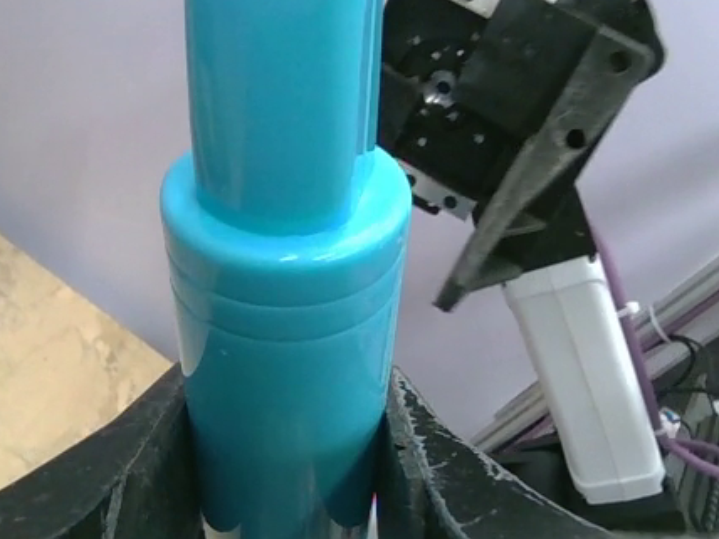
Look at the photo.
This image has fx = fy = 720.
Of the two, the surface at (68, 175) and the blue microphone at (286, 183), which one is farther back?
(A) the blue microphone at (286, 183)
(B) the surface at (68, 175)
(B)
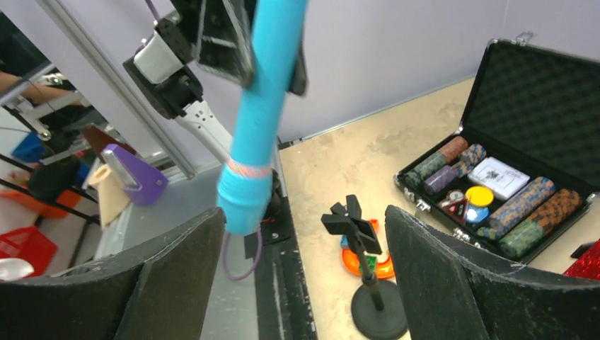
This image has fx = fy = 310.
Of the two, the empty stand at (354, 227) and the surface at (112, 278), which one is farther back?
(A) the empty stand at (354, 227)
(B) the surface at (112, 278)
(A)
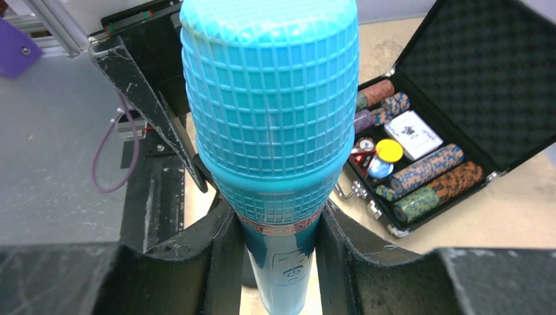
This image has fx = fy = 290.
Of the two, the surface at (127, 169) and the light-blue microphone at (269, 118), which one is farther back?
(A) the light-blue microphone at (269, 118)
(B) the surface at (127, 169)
(B)
